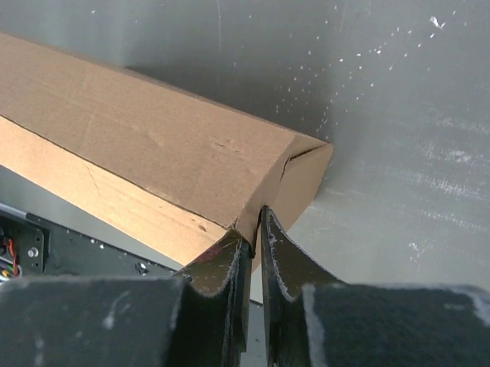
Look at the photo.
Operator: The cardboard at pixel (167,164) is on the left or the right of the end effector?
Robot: left
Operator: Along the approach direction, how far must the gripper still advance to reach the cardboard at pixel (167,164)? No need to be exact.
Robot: approximately 2 cm
